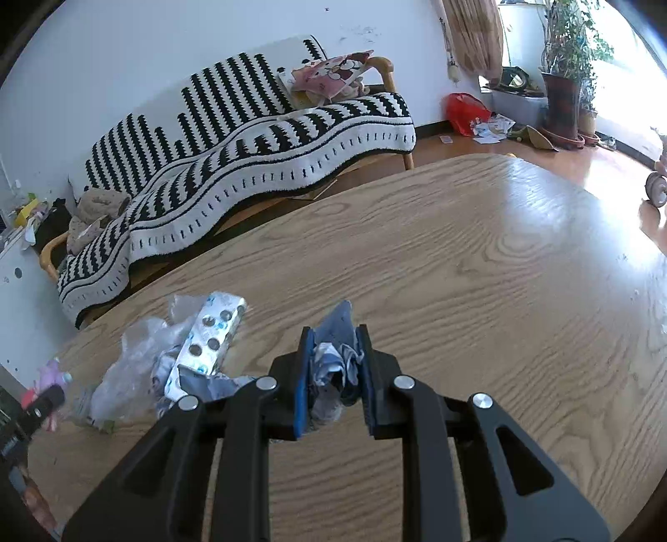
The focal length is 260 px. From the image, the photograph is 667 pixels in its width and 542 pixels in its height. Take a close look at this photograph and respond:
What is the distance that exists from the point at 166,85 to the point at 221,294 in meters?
1.398

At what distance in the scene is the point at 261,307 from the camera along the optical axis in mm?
228

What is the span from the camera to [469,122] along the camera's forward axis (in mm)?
1517

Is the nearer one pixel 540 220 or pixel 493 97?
pixel 540 220

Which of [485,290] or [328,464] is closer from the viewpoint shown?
[328,464]

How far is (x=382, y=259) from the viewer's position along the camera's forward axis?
22.9 cm

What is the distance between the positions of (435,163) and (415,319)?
0.908 ft

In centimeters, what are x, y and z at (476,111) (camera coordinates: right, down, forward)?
(109.7, -125.3, 146.4)

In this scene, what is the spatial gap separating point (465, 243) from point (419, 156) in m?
1.515

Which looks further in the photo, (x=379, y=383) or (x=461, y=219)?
(x=461, y=219)

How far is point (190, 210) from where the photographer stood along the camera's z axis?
0.685 m

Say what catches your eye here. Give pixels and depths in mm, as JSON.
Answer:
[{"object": "crumpled blue-grey paper scrap", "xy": [335, 358], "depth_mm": 95}, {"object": "silver blister pack", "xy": [206, 342], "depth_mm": 185}]

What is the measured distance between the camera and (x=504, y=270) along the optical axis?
179 mm

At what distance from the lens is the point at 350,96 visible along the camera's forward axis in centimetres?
85.4

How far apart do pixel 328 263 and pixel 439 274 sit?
104mm

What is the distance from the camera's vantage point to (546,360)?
11.7 centimetres

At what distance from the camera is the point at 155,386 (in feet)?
0.483

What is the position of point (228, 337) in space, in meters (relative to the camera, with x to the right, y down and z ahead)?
(-0.092, 0.056, 0.204)
